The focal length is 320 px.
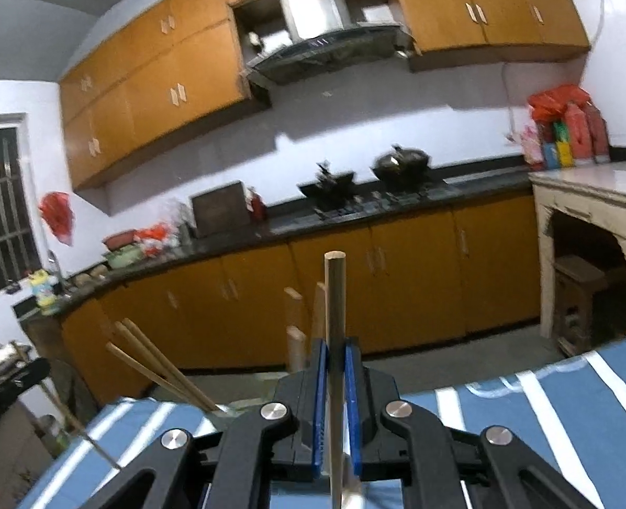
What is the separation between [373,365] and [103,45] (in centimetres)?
284.2

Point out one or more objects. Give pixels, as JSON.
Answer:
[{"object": "cloth", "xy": [599, 424]}]

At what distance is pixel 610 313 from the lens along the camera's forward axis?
0.96 metres

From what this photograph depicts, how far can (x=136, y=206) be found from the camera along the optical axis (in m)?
2.33

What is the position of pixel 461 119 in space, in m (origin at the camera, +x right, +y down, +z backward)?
(0.891, -0.837, -1.698)

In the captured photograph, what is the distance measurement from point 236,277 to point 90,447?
1217 mm

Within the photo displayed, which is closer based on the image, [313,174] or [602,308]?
[602,308]

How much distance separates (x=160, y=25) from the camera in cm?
152.8

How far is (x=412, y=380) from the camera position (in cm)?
136.6

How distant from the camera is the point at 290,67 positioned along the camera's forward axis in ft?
5.19

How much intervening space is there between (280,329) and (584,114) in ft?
6.83

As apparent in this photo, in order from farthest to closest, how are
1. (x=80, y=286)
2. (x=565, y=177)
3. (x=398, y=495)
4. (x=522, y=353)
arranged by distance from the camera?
(x=80, y=286) → (x=522, y=353) → (x=565, y=177) → (x=398, y=495)

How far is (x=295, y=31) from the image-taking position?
1.48 metres

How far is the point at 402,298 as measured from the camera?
58.65 inches

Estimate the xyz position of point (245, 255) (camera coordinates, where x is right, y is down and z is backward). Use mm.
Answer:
(-337, 3, -1584)

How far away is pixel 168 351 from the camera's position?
75.26 inches

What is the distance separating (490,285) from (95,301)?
83.95 inches

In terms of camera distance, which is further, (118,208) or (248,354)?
(118,208)
